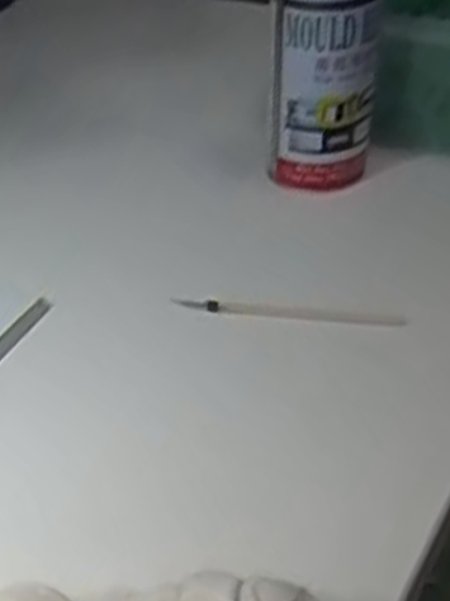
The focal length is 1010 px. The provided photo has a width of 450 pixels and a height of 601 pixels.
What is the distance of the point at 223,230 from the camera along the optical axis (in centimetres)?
77.0

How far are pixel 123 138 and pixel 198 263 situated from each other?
0.366 ft

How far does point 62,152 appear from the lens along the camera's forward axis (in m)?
0.851

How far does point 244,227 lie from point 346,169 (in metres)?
0.099

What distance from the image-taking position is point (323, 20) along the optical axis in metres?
0.643

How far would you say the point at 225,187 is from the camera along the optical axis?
74.5 cm

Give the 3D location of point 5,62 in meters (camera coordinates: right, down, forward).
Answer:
(-0.206, -0.219, 0.977)

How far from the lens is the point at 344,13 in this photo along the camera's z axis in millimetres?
642

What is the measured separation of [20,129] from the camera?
889 mm

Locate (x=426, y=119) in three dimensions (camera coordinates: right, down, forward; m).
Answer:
(0.137, -0.121, 0.754)

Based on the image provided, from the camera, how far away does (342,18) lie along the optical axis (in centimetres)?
64.3

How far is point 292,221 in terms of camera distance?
29.03 inches

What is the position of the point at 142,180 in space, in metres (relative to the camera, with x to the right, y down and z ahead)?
(-0.064, -0.090, 0.796)

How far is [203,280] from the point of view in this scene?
0.813 m
